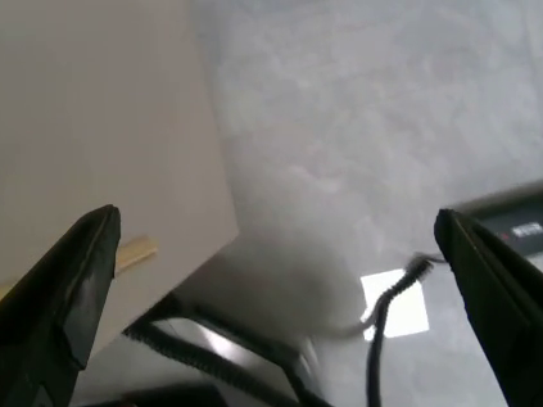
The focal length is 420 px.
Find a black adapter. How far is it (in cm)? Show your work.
Position in the image: (538, 216)
Edge pixels: (517, 188), (535, 254)
Size in pixels = sqrt((535 - 517)^2 + (254 - 188)^2) = 68 px
True size: about 10.7 cm
Depth = focal length * true size / size in pixels = 420 * 10.7 / 68 = 66.1 cm
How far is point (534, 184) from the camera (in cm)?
66.2
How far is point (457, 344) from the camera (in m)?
0.728
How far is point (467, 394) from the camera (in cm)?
74.7
